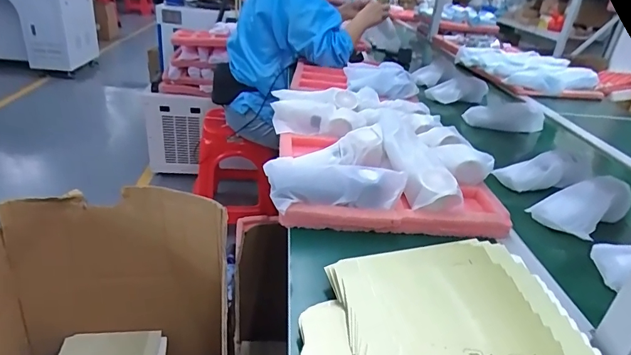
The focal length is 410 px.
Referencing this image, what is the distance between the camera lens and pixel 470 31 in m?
2.019

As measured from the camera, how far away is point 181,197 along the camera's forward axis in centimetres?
88.6

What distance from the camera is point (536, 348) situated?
0.384m

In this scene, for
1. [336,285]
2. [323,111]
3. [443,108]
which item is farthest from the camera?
[443,108]

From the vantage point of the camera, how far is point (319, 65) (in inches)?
48.56

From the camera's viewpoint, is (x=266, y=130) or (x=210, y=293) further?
(x=266, y=130)

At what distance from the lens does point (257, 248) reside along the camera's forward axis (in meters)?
0.887

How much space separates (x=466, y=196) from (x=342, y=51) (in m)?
0.711

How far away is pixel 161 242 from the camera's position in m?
0.947

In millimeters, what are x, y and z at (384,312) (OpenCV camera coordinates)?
(67, 131, 402)

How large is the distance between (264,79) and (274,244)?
60.7 cm

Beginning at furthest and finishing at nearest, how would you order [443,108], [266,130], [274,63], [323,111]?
[266,130]
[274,63]
[443,108]
[323,111]

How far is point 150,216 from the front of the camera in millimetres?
918

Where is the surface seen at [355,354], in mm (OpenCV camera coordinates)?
(36, 158, 368)

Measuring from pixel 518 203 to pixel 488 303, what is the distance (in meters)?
0.350

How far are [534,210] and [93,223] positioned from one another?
876 mm

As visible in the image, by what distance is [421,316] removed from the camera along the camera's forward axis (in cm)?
40.6

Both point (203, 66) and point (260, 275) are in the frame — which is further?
point (203, 66)

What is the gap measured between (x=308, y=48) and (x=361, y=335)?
1007 mm

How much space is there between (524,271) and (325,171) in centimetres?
26.8

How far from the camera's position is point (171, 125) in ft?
6.204

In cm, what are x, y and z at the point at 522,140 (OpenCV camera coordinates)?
(51.9, -9.4, 103.4)
